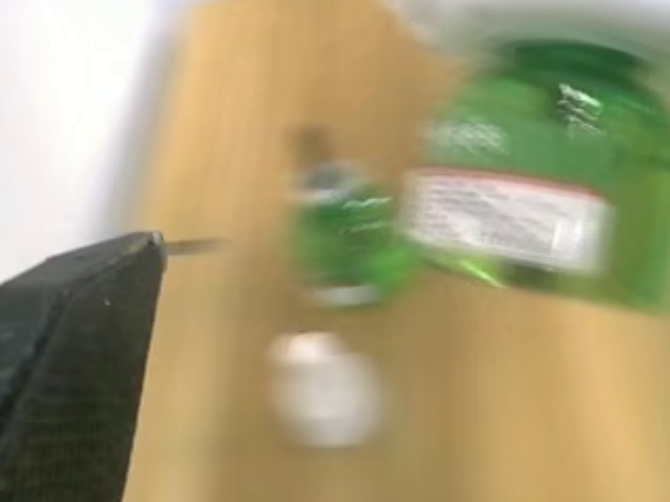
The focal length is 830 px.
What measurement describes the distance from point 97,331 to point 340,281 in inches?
9.20

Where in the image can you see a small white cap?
(323, 396)

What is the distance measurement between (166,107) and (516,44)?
0.377 meters

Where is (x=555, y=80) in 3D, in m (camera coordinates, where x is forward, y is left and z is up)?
(0.100, -0.027, 0.021)

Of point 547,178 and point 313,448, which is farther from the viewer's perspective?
point 313,448

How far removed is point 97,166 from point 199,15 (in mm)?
174

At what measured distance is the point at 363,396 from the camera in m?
0.287

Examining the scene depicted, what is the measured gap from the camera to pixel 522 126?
3.98 inches

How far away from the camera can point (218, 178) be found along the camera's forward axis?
1.301 ft

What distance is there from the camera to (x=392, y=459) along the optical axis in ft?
0.894

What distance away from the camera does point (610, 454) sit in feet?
0.824

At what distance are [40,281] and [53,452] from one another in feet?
0.062

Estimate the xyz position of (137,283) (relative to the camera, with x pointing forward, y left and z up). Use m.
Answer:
(0.091, 0.021, -0.003)

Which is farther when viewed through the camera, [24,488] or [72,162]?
[72,162]

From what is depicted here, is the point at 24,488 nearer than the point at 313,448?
Yes

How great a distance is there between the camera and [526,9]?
97 millimetres

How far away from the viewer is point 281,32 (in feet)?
1.535

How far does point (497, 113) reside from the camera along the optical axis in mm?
101
